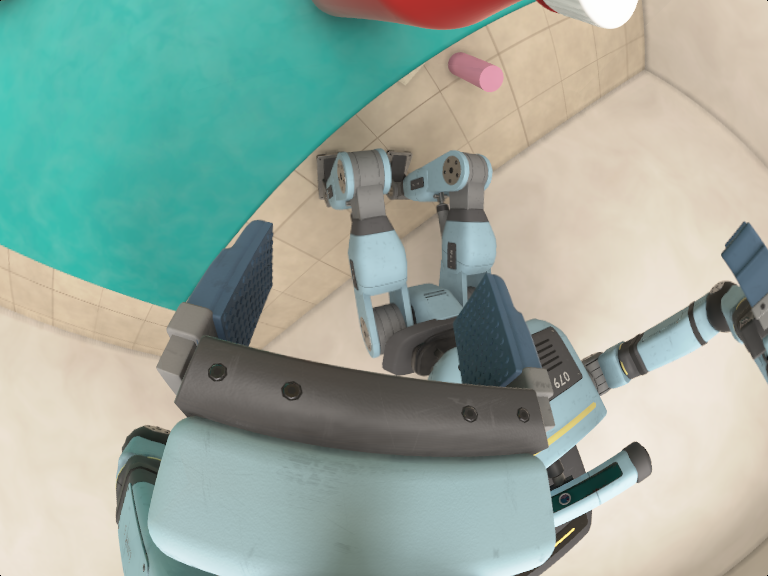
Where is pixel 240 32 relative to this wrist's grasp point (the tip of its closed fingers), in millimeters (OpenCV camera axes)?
(-135, -243, 45)

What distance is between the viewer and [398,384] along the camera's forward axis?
0.220 feet

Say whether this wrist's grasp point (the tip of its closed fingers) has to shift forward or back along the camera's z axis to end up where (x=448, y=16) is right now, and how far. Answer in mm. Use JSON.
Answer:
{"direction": "back", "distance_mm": 50}

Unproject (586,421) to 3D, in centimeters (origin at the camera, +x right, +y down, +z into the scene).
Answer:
(43.0, 28.3, 46.2)

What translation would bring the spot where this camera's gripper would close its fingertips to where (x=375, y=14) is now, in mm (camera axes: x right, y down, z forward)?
(0, -146, -23)

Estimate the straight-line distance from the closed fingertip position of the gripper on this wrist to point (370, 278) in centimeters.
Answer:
58.7

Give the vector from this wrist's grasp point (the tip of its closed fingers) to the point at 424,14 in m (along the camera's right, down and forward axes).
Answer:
(0.022, -0.113, -0.048)

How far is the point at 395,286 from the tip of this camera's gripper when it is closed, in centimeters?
63.5

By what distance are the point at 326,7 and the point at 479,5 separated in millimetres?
181

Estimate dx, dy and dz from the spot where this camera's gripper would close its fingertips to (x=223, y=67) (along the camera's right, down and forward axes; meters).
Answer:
(-0.158, -0.218, 0.068)

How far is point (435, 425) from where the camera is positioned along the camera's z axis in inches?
2.41

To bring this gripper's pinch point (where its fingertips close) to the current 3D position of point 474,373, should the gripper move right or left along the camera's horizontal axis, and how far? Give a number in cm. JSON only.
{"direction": "right", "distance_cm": 4.3}

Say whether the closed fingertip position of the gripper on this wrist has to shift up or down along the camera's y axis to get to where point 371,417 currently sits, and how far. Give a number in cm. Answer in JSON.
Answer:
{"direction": "down", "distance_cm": 3.3}

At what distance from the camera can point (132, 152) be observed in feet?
0.708

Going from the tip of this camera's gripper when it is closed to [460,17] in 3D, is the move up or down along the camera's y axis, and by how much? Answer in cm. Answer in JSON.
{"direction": "up", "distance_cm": 11.0}

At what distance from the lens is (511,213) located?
4.453 feet

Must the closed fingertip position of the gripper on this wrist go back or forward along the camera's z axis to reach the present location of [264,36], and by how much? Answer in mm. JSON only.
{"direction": "forward", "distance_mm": 59}

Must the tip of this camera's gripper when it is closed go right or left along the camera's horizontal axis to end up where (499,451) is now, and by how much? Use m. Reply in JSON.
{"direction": "right", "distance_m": 0.033}
